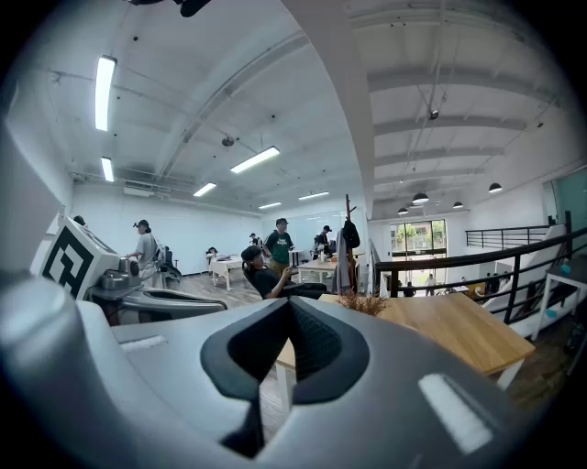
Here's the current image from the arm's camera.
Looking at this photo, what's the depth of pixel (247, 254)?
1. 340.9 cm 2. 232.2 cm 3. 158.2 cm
3
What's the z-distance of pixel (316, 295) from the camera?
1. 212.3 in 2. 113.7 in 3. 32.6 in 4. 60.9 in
4
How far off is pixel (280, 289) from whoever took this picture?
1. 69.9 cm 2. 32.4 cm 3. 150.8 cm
3
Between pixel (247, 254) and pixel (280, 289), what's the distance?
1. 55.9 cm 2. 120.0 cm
1
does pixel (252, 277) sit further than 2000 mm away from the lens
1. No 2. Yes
1
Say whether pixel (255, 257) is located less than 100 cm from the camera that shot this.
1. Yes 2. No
2
